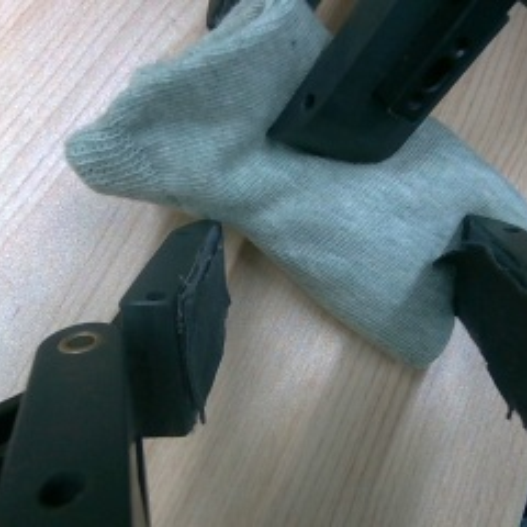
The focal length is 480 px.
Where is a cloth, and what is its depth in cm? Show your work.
Location: (354, 225)
Endpoints: (163, 63), (453, 322)
Size in pixels = √((453 − 163)² + (322 − 63)²) = 389 px
Real size ≈ 8.1 cm
Distance = focal length × real size ÷ size in pixels = 480 × 8.1 ÷ 389 = 10.0 cm
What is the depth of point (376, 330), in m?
0.110
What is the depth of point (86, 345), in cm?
6.4
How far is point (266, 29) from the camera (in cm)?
9.7
